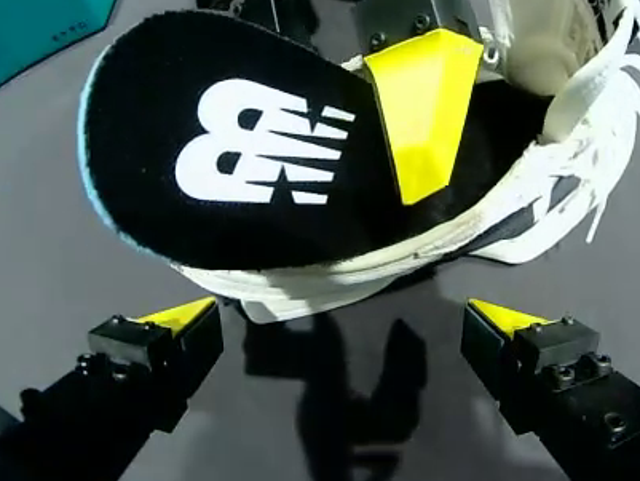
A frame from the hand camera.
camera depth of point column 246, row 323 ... 18.9 centimeters.
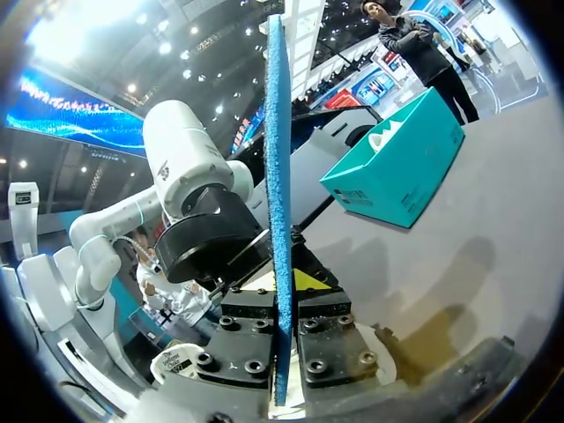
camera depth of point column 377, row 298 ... 21.5 centimeters.
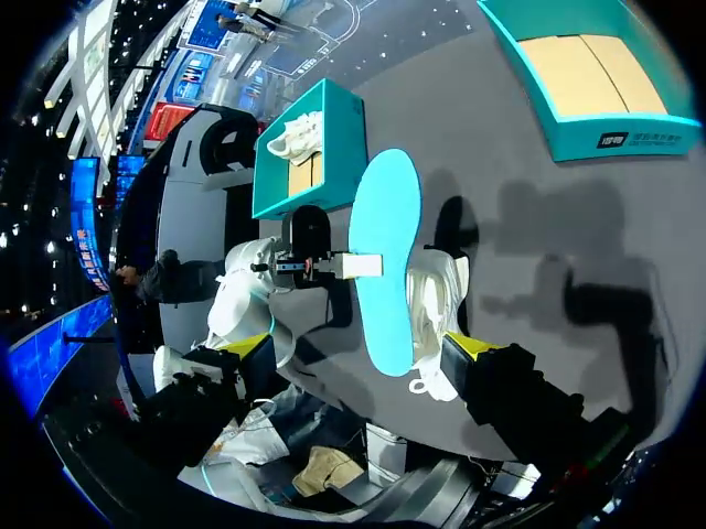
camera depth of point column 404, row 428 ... 46.3 centimeters.
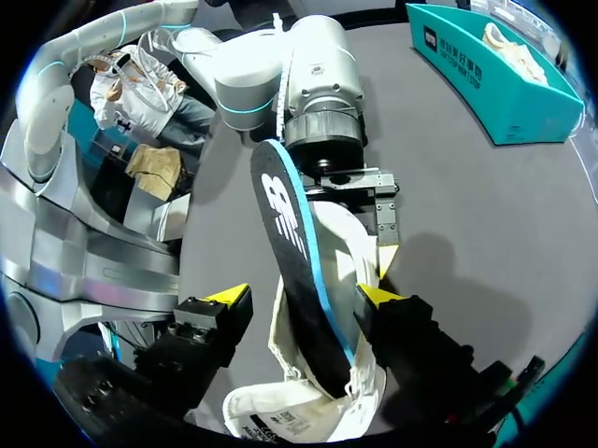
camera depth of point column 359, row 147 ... 14.7 centimeters.
